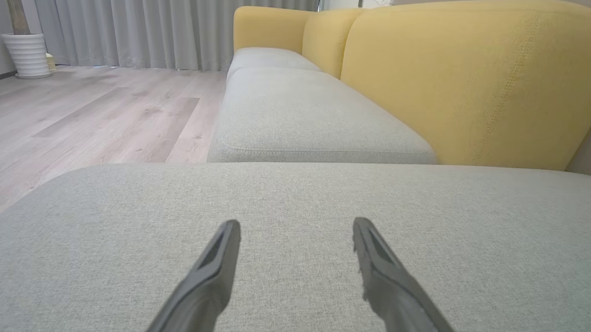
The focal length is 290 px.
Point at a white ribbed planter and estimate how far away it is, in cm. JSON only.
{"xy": [28, 52], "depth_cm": 240.7}
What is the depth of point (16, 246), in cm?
27.3
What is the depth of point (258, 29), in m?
2.504
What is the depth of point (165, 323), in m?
0.065
